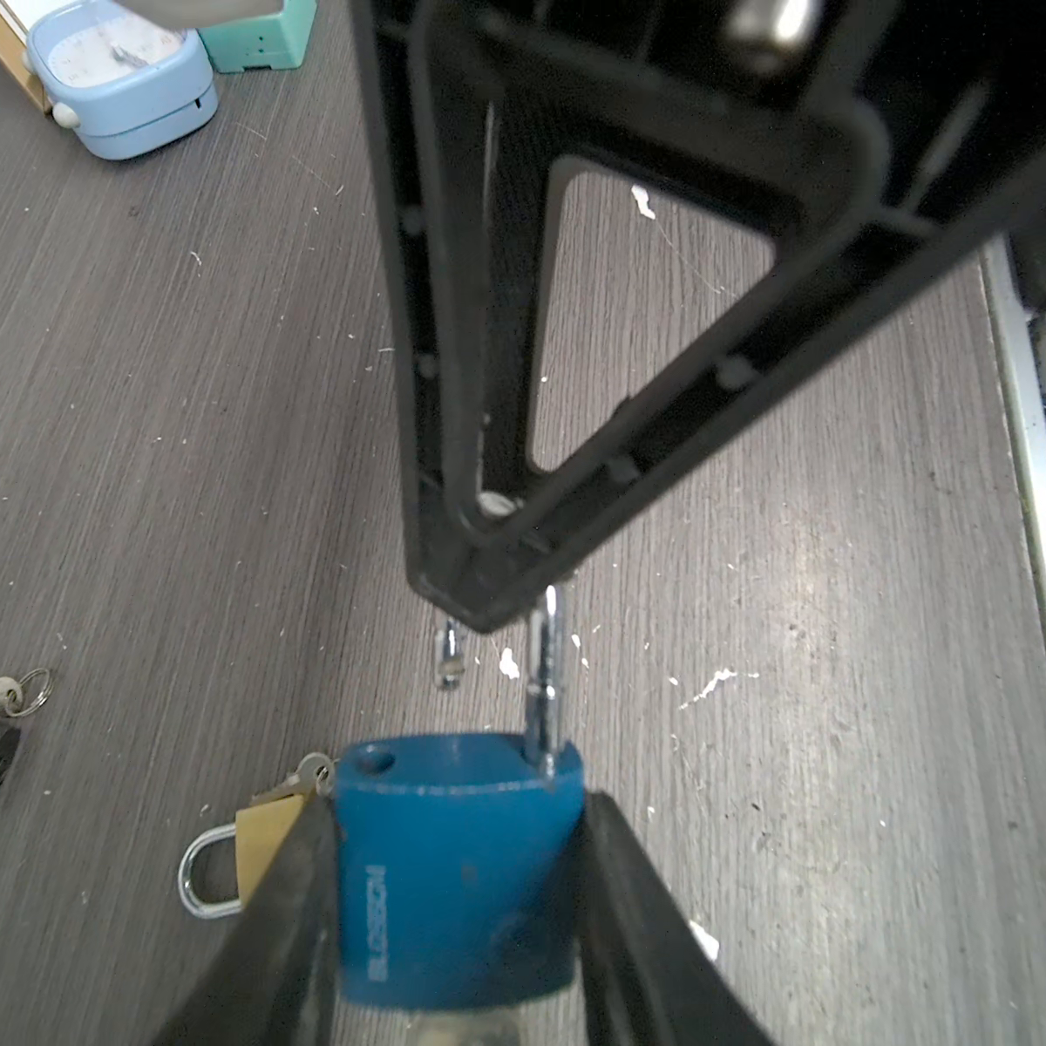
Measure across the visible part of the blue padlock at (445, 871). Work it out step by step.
True size ≈ 3.4 cm
Edges: (339, 871), (572, 871)
Size in the image = 572 - 339 = 233 px
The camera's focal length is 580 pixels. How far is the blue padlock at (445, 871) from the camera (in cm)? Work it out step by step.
Distance = focal length * true size / size in the image = 580 * 3.4 / 233 = 8.5 cm
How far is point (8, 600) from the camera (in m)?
0.28
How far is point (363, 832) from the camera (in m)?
0.08
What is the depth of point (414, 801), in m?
0.08
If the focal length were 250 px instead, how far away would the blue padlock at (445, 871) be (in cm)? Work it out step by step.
Distance = focal length * true size / size in the image = 250 * 3.4 / 233 = 3.6 cm
